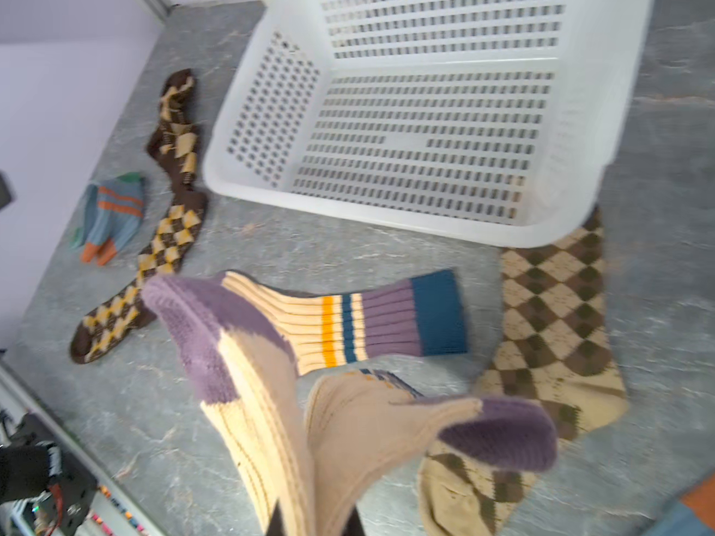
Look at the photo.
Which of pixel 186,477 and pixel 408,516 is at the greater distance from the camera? pixel 186,477
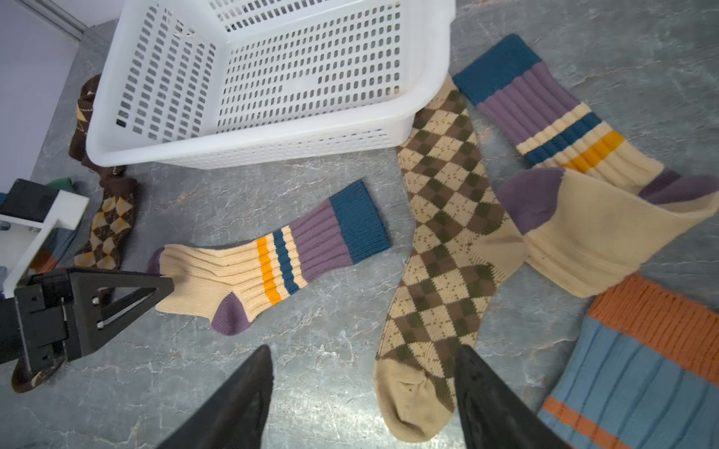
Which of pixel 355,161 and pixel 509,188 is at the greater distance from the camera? pixel 355,161
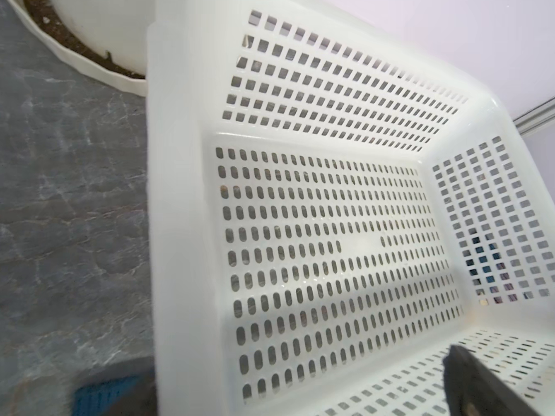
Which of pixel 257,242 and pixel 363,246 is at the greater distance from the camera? pixel 363,246
